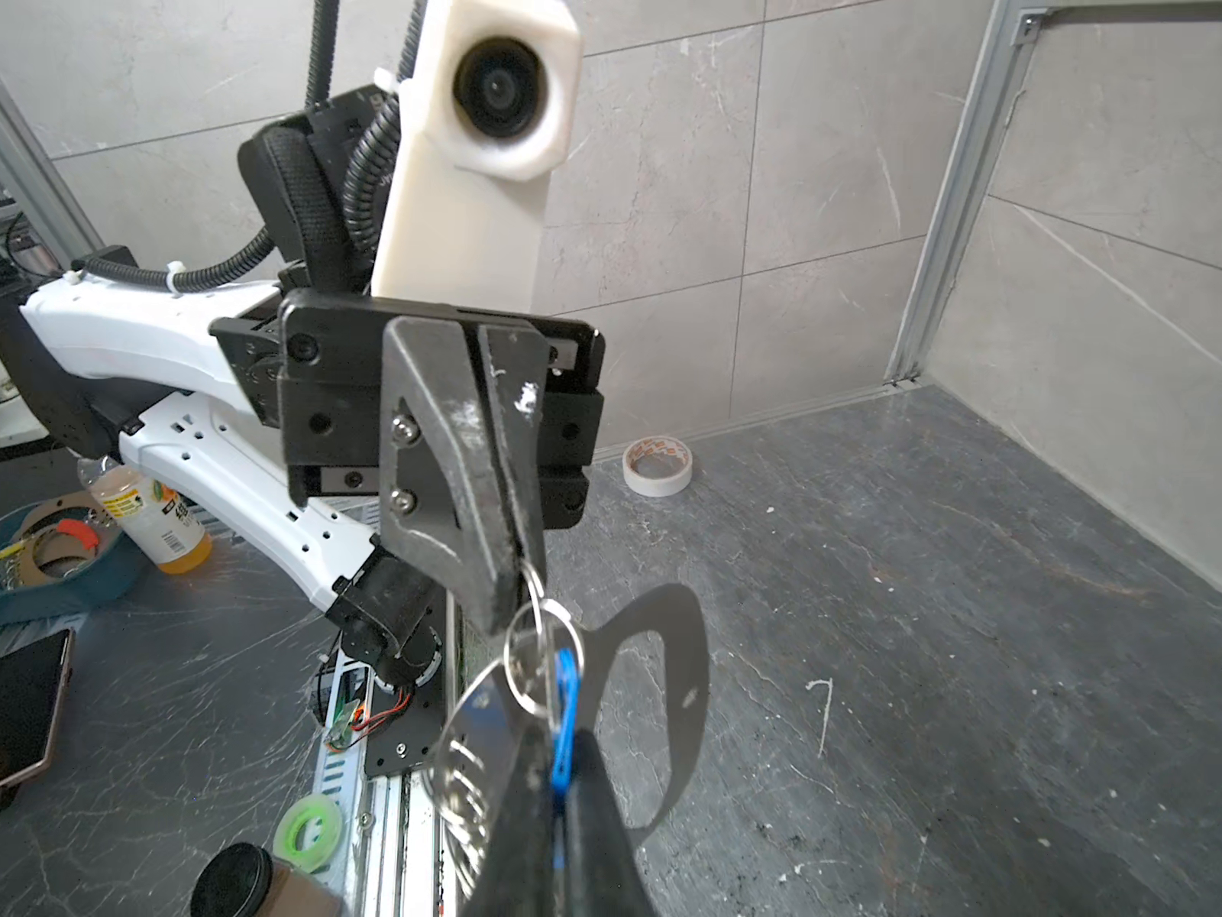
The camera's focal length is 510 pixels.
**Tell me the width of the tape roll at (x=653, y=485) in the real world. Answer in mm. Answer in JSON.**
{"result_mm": 92}

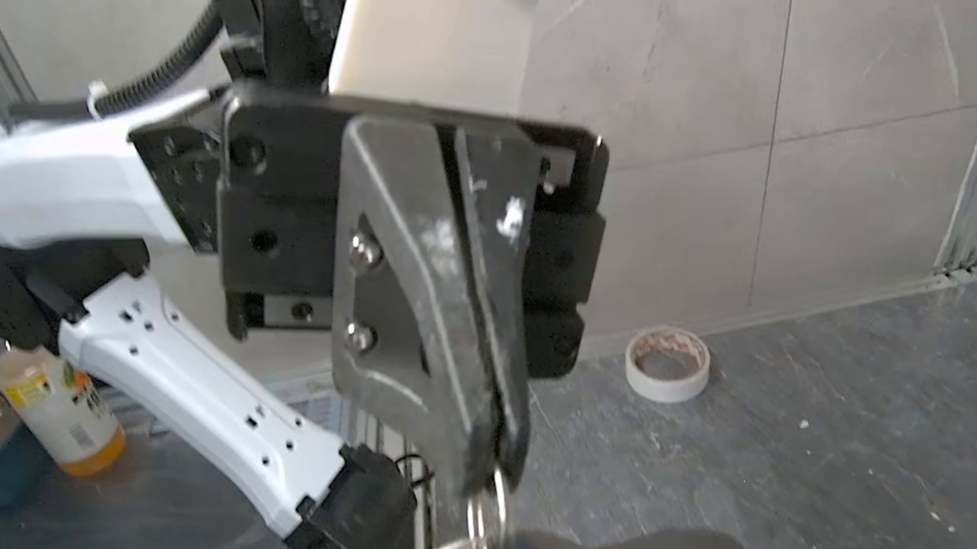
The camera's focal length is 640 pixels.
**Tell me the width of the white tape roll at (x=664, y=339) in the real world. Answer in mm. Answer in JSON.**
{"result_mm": 91}

